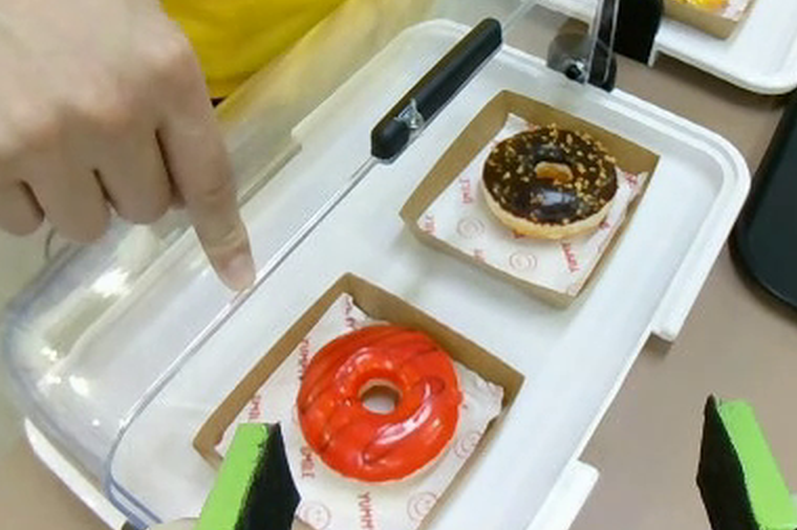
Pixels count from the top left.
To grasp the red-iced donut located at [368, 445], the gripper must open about 3.5 in.
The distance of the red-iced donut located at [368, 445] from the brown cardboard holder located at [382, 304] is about 3.8 in.
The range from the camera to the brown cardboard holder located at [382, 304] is 17.8 in.
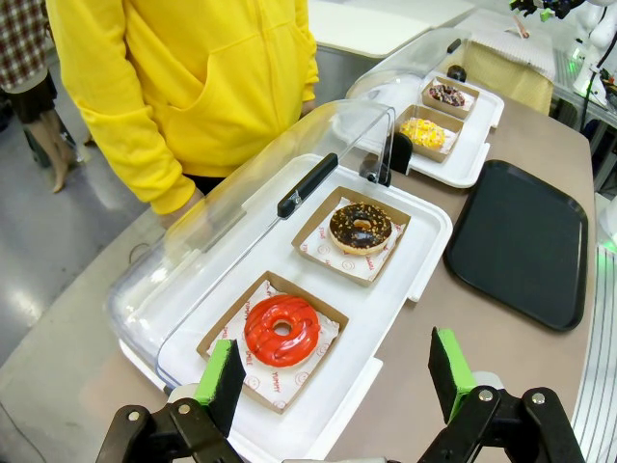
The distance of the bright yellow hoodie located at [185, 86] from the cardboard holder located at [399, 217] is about 15.4 in.
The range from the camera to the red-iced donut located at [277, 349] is 15.1 in.
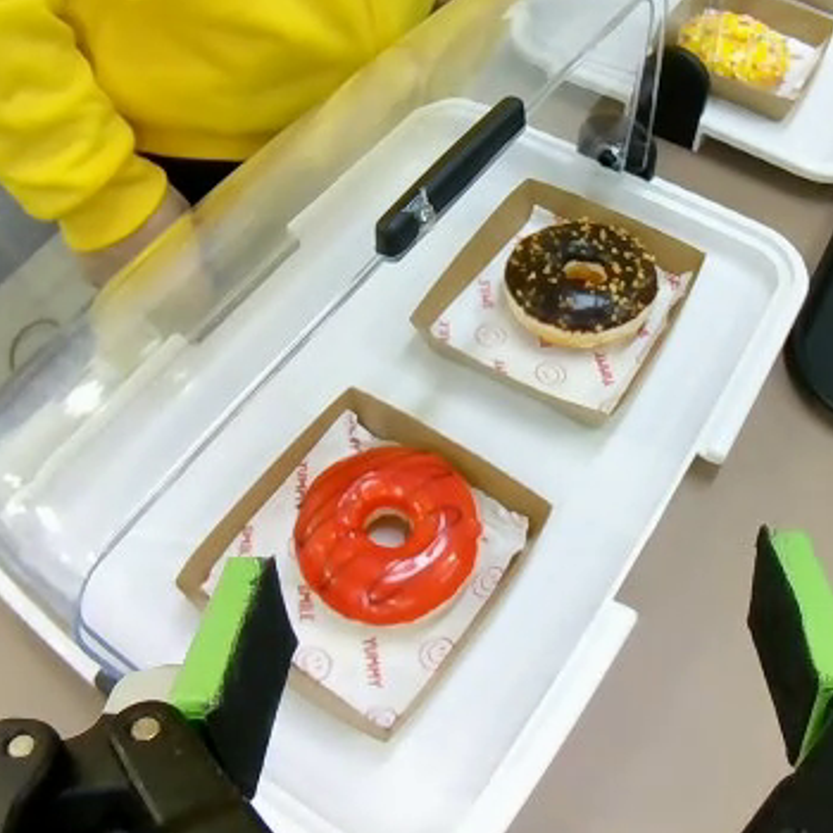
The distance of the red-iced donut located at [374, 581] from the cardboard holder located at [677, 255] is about 11.2 in.
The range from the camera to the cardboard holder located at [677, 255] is 21.2 in.
